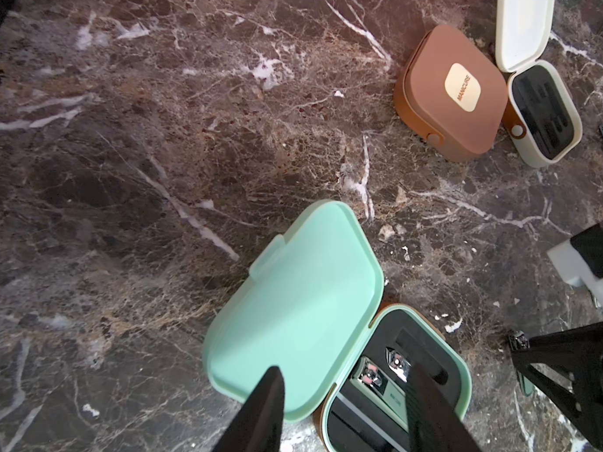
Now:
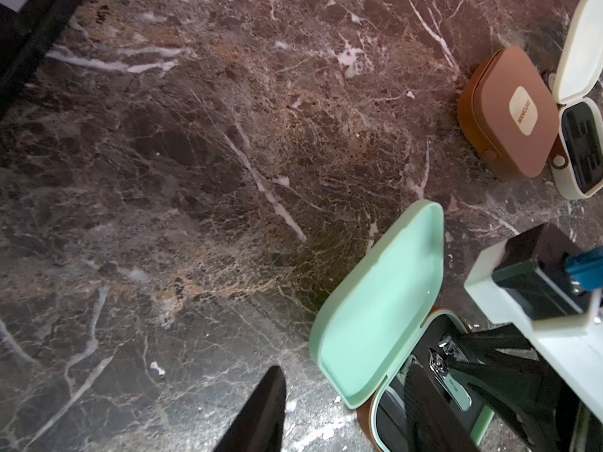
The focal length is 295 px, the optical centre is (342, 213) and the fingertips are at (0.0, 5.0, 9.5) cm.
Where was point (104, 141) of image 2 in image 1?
[12, 198]
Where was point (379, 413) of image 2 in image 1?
[332, 423]
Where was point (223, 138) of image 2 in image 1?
[137, 173]
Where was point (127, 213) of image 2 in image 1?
[43, 263]
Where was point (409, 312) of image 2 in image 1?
[354, 314]
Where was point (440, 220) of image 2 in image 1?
[353, 217]
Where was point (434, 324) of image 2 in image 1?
[386, 321]
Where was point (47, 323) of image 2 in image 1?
out of view
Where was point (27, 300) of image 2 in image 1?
out of view
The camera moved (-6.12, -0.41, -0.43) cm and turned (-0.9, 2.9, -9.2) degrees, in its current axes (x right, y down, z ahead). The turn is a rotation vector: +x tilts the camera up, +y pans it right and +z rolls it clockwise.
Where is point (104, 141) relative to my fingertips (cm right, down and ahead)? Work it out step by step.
In image 1: (12, 198)
Lens distortion: small
Corrected for the turn = (12, 198) rotated by (0.9, -2.9, 9.2) degrees = (-17, 135)
Shift in x = -17 − 104 = -121 px
Pixels from centre = -17 − 342 = -359 px
Depth = (focal length × move right − pixels from centre × move ahead) / shift = (295 × (-6.12) − (-359) × (-0.43)) / (-121) = (-1805.4 − 154.37) / (-121) = -1959.77 / (-121) = 16.2 cm
Right of the camera ≈ -13.1 cm
Down from the camera ≈ -3.7 cm
From the fingertips = (right, down, depth) − fingertips = (-13.1, -3.7, 16.2) − (0.0, 5.0, 9.5) = (-13.1, -8.7, 6.7) cm
Is that point where the fingertips would close? no
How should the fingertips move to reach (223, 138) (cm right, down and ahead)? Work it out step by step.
In image 1: (137, 173)
Lens distortion: small
Corrected for the turn = (137, 173) rotated by (0.9, -2.9, 9.2) degrees = (123, 132)
Shift in x = 123 − 223 = -100 px
Pixels from centre = 123 − 342 = -219 px
Depth = (focal length × move right − pixels from centre × move ahead) / shift = (295 × (-6.12) − (-219) × (-0.43)) / (-100) = (-1805.4 − 94.17) / (-100) = -1899.57 / (-100) = 19.0 cm
Right of the camera ≈ -7.7 cm
Down from the camera ≈ -4.5 cm
From the fingertips = (right, down, depth) − fingertips = (-7.7, -4.5, 19.0) − (0.0, 5.0, 9.5) = (-7.7, -9.5, 9.5) cm
Is that point where the fingertips would close? no
